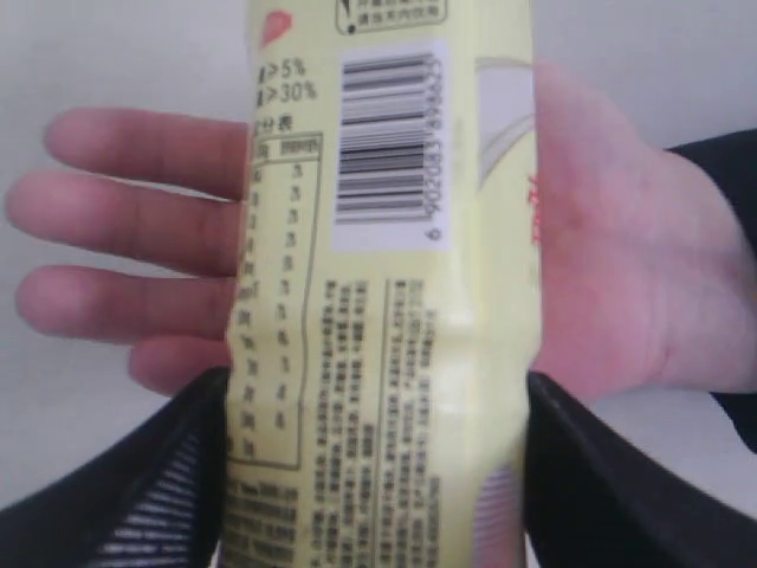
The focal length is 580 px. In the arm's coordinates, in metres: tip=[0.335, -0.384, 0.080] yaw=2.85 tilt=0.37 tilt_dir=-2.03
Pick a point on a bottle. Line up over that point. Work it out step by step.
Bottle: at (390, 297)
Where the gripper would land: (384, 412)
Error right in the picture ≈ -0.002 m
Error up in the picture ≈ 0.027 m
Picture right, in the arm's axes = (cos(yaw), sin(yaw)) = (cos(2.85), sin(2.85)) = (-0.958, 0.287)
Picture up, in the arm's axes = (-sin(yaw), cos(yaw)) = (-0.287, -0.958)
Move = error right * picture right + error up * picture up = -0.002 * (-0.958, 0.287) + 0.027 * (-0.287, -0.958) = (-0.006, -0.026) m
New position = tip + move = (0.335, -0.384) + (-0.006, -0.026) = (0.329, -0.410) m
Length of the move = sqrt((-0.006)^2 + (-0.026)^2) = 0.027 m
Lined up before moving (within 0.02 m)? 0.027 >= 0.02, so no
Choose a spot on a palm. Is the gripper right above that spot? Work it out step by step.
Palm: at (615, 272)
Where the gripper would land: (384, 412)
Error right in the picture ≈ 0.058 m
Error up in the picture ≈ 0.029 m
Picture right, in the arm's axes = (cos(yaw), sin(yaw)) = (cos(2.85), sin(2.85)) = (-0.958, 0.287)
Picture up, in the arm's axes = (-sin(yaw), cos(yaw)) = (-0.287, -0.958)
Move = error right * picture right + error up * picture up = 0.058 * (-0.958, 0.287) + 0.029 * (-0.287, -0.958) = (-0.064, -0.011) m
New position = tip + move = (0.335, -0.384) + (-0.064, -0.011) = (0.271, -0.395) m
Length of the move = sqrt((-0.064)^2 + (-0.011)^2) = 0.065 m
Lined up (within 0.02 m)? 0.065 >= 0.02, so no
